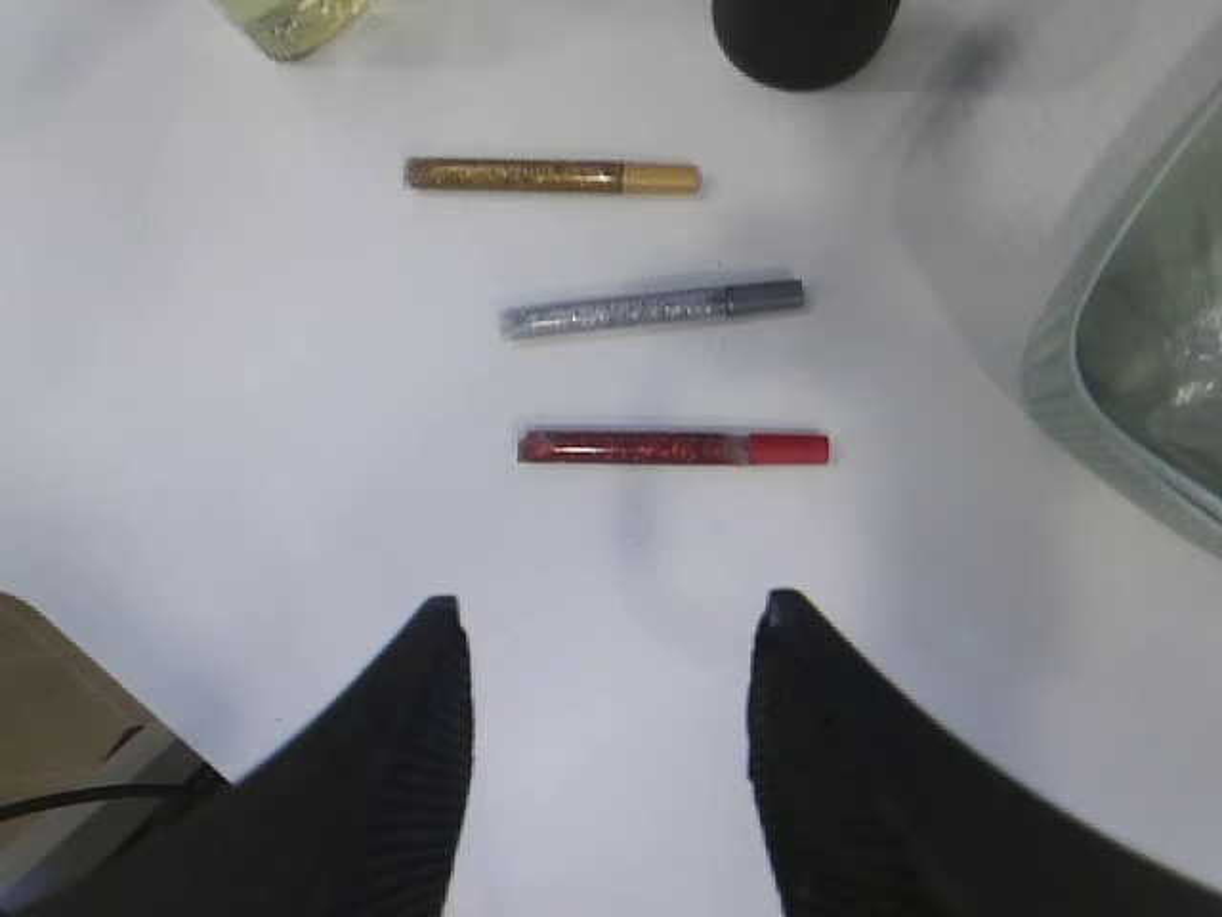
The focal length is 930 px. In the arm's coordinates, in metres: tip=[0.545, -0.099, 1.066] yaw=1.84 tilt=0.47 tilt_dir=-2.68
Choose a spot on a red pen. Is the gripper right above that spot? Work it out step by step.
Red pen: pixel (673, 449)
Going straight down, the gripper lands at: (657, 503)
Error right in the picture ≈ 0.006 m
Error up in the picture ≈ 0.023 m
Picture right, in the arm's axes = (cos(yaw), sin(yaw)) = (cos(1.84), sin(1.84)) = (-0.266, 0.964)
Picture up, in the arm's axes = (-sin(yaw), cos(yaw)) = (-0.964, -0.266)
Move = error right × picture right + error up × picture up = 0.006 × (-0.266, 0.964) + 0.023 × (-0.964, -0.266) = (-0.024, 0.000) m
Goal = tip + move = (0.545, -0.099) + (-0.024, 0.000) = (0.521, -0.099) m
Length of the move = √((-0.024)² + 0.000²) = 0.024 m
Lined up (within 0.02 m)? 0.024 ≥ 0.02, so no
